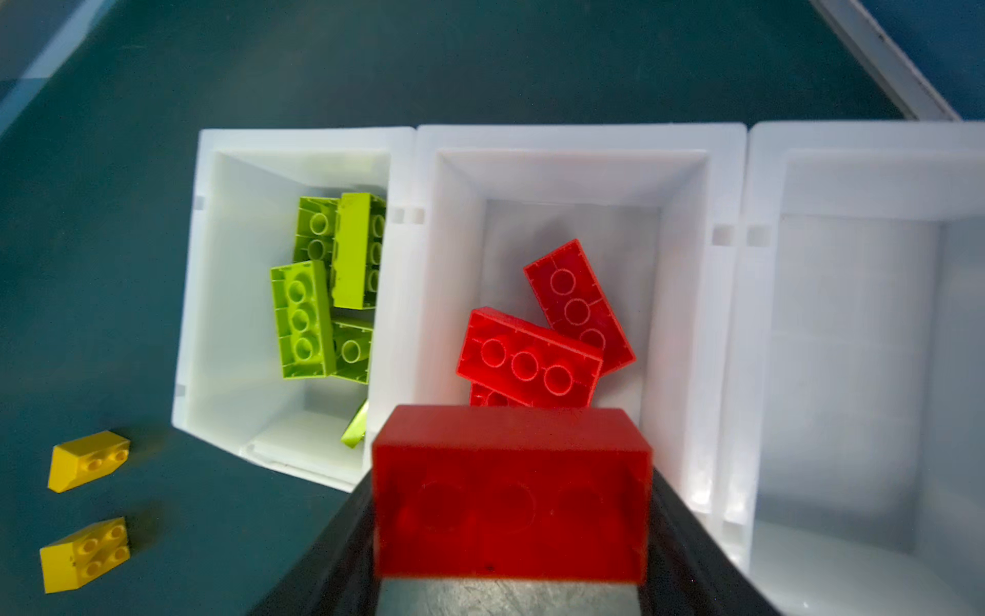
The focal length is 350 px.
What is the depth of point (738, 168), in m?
0.114
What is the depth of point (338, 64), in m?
0.246
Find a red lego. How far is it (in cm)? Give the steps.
Pixel: (511, 493)
Edge pixels: (372, 489), (649, 496)
Apparent size = sqrt((649 - 372)**2 + (496 - 489)**2) = 277 px
Physical size ~ 6.1 cm
Depth = focal length * physical size / apparent size = 350 * 6.1 / 277 = 7.7 cm
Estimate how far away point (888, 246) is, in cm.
16.4
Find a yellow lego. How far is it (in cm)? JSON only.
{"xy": [90, 550], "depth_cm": 26.5}
